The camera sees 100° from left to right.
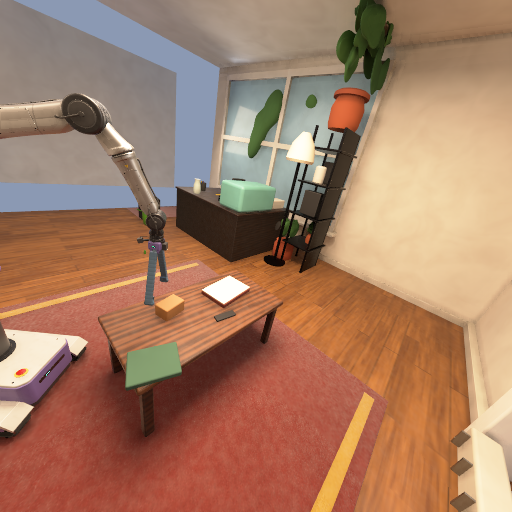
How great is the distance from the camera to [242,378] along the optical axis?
1.462m

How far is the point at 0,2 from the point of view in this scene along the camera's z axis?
336.1 centimetres

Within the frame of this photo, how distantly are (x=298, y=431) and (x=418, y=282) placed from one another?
8.495 feet

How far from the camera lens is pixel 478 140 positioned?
2.227m

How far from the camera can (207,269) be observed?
265.2 cm

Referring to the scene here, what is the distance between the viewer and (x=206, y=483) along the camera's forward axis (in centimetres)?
97.7

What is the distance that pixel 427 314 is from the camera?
2.706 meters

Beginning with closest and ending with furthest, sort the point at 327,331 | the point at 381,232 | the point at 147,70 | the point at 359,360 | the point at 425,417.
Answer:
the point at 425,417
the point at 359,360
the point at 327,331
the point at 381,232
the point at 147,70

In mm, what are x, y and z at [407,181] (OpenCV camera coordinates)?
(1929, -948, 2690)

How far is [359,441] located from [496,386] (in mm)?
1243

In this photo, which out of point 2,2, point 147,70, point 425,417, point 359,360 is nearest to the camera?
point 425,417

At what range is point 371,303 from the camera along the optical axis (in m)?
2.690

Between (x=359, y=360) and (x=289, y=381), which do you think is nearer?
(x=289, y=381)

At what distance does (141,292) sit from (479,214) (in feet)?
12.061

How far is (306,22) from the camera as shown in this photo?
241.3 cm

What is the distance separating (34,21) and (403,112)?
20.258ft

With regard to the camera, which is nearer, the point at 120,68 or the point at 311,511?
the point at 311,511

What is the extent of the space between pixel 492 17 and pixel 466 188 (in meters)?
1.452

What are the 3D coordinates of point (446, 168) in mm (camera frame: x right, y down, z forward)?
(2190, -1006, 2430)

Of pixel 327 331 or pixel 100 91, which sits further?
pixel 100 91

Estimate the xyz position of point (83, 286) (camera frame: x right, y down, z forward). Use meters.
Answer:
(-1.629, 0.288, 1.996)

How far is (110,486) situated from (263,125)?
4459 mm

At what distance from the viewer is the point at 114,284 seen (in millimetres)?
2068
